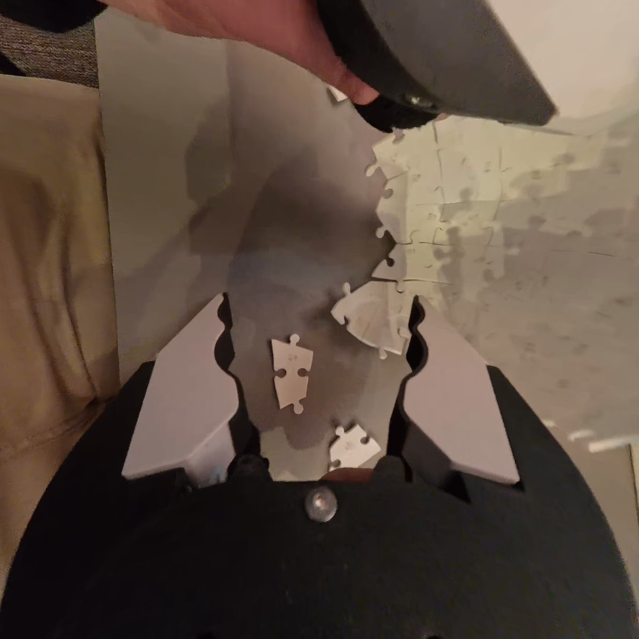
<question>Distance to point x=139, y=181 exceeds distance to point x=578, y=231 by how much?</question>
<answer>25 millimetres</answer>
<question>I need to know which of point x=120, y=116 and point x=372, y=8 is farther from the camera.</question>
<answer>point x=120, y=116</answer>
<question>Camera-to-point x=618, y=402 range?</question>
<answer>91 millimetres</answer>
